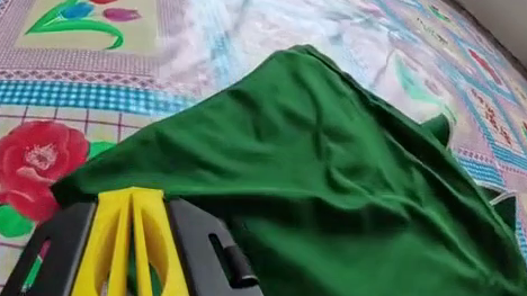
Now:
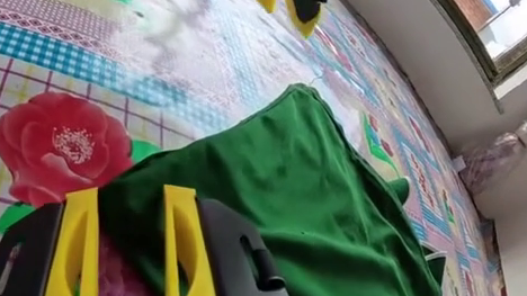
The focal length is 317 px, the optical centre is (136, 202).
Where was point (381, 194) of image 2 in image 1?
[411, 137]
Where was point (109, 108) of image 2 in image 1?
[73, 122]
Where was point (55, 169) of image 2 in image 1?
[27, 177]
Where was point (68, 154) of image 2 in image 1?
[36, 164]
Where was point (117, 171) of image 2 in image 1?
[74, 169]
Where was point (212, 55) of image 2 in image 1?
[183, 48]
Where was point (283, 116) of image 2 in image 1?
[259, 83]
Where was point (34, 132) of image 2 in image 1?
[12, 154]
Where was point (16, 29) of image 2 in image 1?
[3, 82]
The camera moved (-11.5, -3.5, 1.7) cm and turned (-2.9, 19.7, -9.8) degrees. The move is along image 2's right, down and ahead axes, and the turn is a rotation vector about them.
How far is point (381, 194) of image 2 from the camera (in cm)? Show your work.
Same point in image 1: (411, 137)
Lens distortion: too large to triangulate
Estimated depth ~ 37.0 cm
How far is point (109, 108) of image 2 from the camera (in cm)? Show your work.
Same point in image 1: (73, 122)
Lens distortion: small
Corrected for the turn = (73, 122) rotated by (2.9, -19.7, 9.8) degrees = (-36, 71)
Shift in x = -36 - 109 = -145 px
Pixels from centre = -36 - 136 = -172 px
Depth = (focal length * move right - pixels from centre * move ahead) / shift = (317 * (-11.5) - (-172) * 1.7) / (-145) = (-3645.5 - (-292.4)) / (-145) = -3353.1 / (-145) = 23.1 cm
